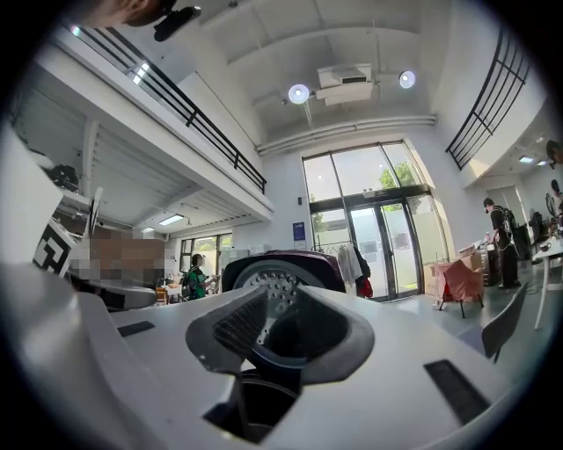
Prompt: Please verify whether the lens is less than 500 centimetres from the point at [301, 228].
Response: yes

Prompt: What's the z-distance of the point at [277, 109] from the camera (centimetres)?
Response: 356.6

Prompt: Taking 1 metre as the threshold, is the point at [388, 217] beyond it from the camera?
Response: yes

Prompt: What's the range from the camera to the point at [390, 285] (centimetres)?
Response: 237.0

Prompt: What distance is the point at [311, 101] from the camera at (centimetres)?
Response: 328.4

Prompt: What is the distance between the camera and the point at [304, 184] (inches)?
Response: 141.8

